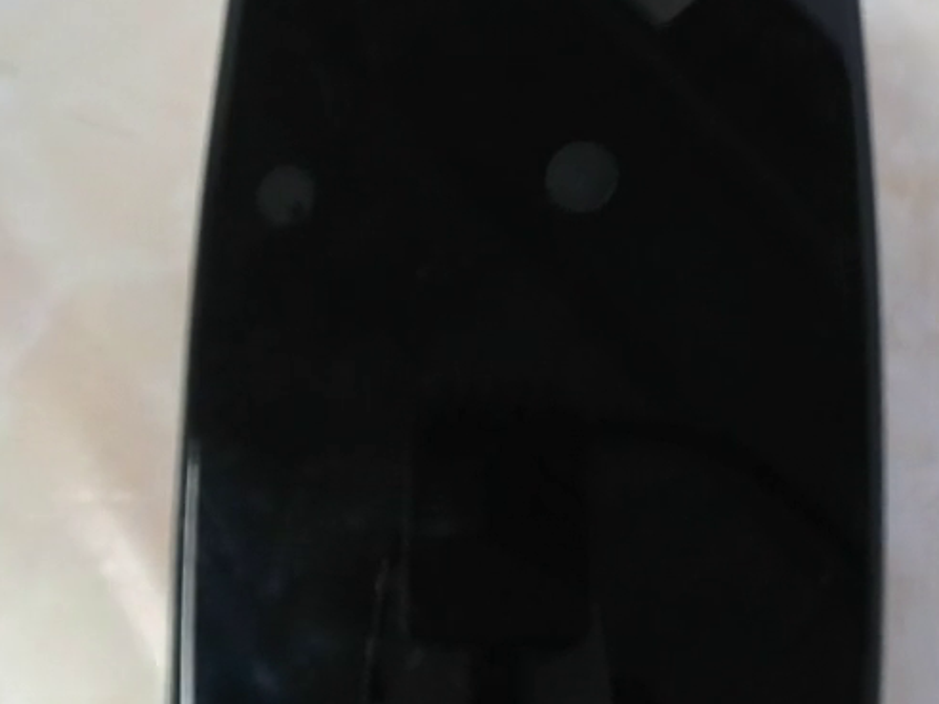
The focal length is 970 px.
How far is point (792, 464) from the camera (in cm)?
9.2
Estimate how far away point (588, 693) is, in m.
0.089
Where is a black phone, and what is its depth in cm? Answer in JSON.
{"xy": [531, 460], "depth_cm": 9.3}
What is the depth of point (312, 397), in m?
0.095
